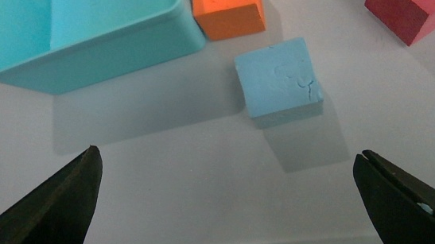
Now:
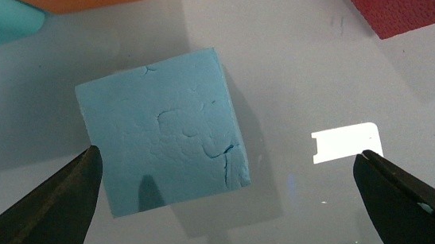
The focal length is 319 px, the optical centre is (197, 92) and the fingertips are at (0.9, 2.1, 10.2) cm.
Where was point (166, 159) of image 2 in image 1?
[278, 88]
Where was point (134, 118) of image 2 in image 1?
[262, 69]
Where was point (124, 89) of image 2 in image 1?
[257, 57]
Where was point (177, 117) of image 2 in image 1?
[284, 68]
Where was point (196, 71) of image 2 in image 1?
[293, 47]
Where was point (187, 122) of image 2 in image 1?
[289, 70]
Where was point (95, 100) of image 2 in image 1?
[243, 63]
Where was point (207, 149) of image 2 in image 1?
[299, 83]
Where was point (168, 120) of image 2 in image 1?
[280, 70]
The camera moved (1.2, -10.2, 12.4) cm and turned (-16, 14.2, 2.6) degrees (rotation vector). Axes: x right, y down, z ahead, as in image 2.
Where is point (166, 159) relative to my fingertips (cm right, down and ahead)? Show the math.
In image 1: (278, 88)
Lens distortion: small
With the camera's turn undone = (278, 88) rotated by (16, -14.2, -2.6) degrees = (196, -5)
Disparity in y = -5 - 159 = -164 px
Pixels from centre = -5 - 92 = -97 px
Depth = (focal length · move down - pixels from centre · move ahead) / disparity = (319 · (-10.2) - (-97) · 12.4) / (-164) = (-3253.8 - (-1202.8)) / (-164) = -2051 / (-164) = 12.5 cm
Right of the camera = (x - centre x) · depth / focal length = (166 - 197) · 12.5 / 319 = -1.2 cm
Down from the camera = (y - centre y) · depth / focal length = (159 - 92) · 12.5 / 319 = 2.6 cm
From the fingertips = (right, down, depth) - fingertips = (-1.2, 2.6, 12.5) - (0.9, 2.1, 10.2) = (-2.1, 0.5, 2.3) cm
Is that point where the fingertips would close? no
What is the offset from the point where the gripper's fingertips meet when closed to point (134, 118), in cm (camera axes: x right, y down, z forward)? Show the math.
In image 1: (262, 69)
Lens distortion: small
With the camera's turn undone = (262, 69) rotated by (16, -14.2, -2.6) degrees = (180, -25)
Disparity in y = -25 - 118 = -143 px
Pixels from centre = -25 - 92 = -117 px
Depth = (focal length · move down - pixels from centre · move ahead) / disparity = (319 · (-10.2) - (-117) · 12.4) / (-143) = (-3253.8 - (-1450.8)) / (-143) = -1803 / (-143) = 12.6 cm
Right of the camera = (x - centre x) · depth / focal length = (134 - 197) · 12.6 / 319 = -2.5 cm
Down from the camera = (y - centre y) · depth / focal length = (118 - 92) · 12.6 / 319 = 1.0 cm
From the fingertips = (right, down, depth) - fingertips = (-2.5, 1.0, 12.6) - (0.9, 2.1, 10.2) = (-3.4, -1.1, 2.4) cm
Is that point where the fingertips would close? no
